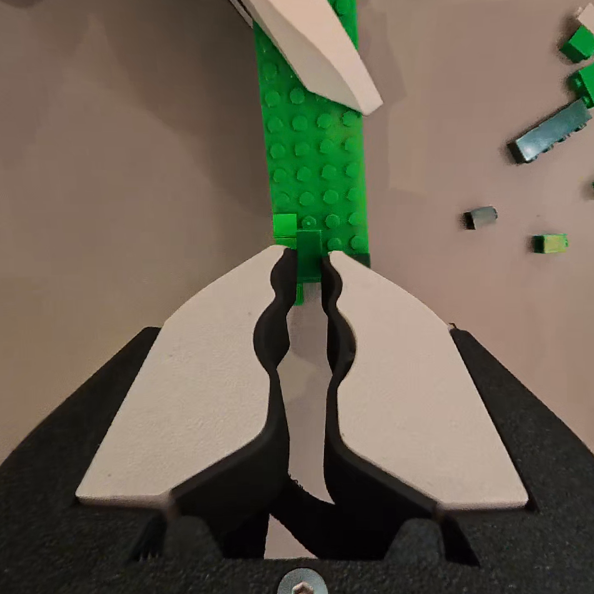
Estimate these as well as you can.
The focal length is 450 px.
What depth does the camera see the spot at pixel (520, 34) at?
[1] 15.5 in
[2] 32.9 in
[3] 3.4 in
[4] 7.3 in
4
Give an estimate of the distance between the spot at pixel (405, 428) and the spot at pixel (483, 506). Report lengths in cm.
1.6 cm
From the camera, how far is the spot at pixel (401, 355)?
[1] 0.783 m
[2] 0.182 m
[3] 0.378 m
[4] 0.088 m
4
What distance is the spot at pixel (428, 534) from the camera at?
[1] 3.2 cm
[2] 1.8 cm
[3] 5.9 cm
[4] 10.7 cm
3
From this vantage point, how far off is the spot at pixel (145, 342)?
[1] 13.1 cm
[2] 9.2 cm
2
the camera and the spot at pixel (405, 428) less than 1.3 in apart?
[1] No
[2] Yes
1
